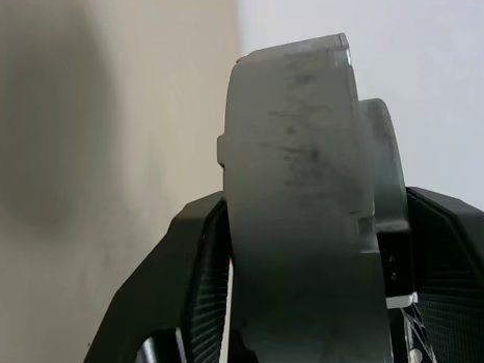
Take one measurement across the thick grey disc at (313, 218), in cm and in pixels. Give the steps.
Real size ≈ 2.8 cm
Opposite edges: (229, 226), (373, 213)
Size in pixels = √((373 - 229)² + (226 - 213)²) = 145 px
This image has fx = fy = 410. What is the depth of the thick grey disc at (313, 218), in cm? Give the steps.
Depth = focal length · real size / size in pixels = 410 · 2.8 / 145 = 7.9 cm
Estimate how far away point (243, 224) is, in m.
0.08
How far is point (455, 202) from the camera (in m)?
0.08
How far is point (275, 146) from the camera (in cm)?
8.4
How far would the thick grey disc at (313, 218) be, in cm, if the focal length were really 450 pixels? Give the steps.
Depth = focal length · real size / size in pixels = 450 · 2.8 / 145 = 8.7 cm
